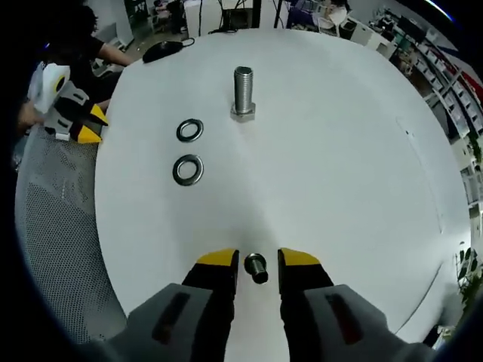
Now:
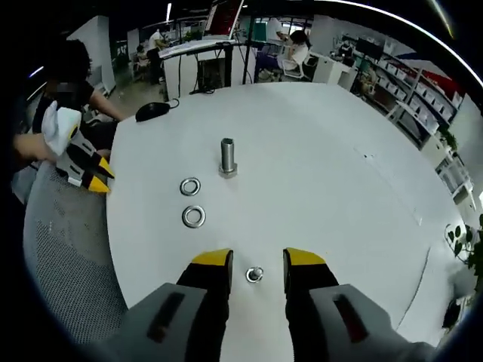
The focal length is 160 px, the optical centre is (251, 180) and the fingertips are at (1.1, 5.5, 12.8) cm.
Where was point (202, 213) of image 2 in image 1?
[199, 166]
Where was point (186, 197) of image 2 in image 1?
[182, 143]
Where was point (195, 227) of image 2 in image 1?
[189, 184]
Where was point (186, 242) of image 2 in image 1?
[175, 203]
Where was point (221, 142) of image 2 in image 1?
[235, 71]
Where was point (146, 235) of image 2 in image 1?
[131, 192]
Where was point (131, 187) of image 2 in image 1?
[126, 134]
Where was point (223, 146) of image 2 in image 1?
[237, 76]
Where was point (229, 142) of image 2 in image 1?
[245, 71]
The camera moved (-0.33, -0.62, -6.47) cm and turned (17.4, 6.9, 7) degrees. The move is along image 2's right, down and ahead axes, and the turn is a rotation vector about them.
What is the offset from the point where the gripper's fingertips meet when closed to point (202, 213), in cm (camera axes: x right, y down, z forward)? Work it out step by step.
Match in image 1: (199, 166)
Lens distortion: small
Corrected for the turn = (199, 166) rotated by (-17.4, -6.9, -7) degrees = (177, 224)
Disparity in x = 177 - 202 = -25 px
Pixels from centre = 177 - 251 = -74 px
Depth = (focal length · move right - pixels from centre · move ahead) / disparity = (160 · (-0.33) - (-74) · (-6.47)) / (-25) = (-52.8 - 478.78) / (-25) = -531.58 / (-25) = 21.3 cm
Right of the camera ≈ -6.9 cm
Down from the camera ≈ 4.7 cm
From the fingertips = (right, down, depth) - fingertips = (-6.9, 4.7, 21.3) - (1.1, 5.5, 12.8) = (-8.0, -0.8, 8.5) cm
Between the fingers? no
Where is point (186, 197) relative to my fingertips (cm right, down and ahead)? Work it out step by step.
Match in image 1: (182, 143)
Lens distortion: small
Corrected for the turn = (182, 143) rotated by (-17.4, -6.9, -7) degrees = (158, 202)
Disparity in x = 158 - 186 = -28 px
Pixels from centre = 158 - 251 = -93 px
Depth = (focal length · move right - pixels from centre · move ahead) / disparity = (160 · (-0.33) - (-93) · (-6.47)) / (-28) = (-52.8 - 601.71) / (-28) = -654.51 / (-28) = 23.4 cm
Right of the camera ≈ -10.2 cm
Down from the camera ≈ 2.7 cm
From the fingertips = (right, down, depth) - fingertips = (-10.2, 2.7, 23.4) - (1.1, 5.5, 12.8) = (-11.3, -2.8, 10.6) cm
Between the fingers? no
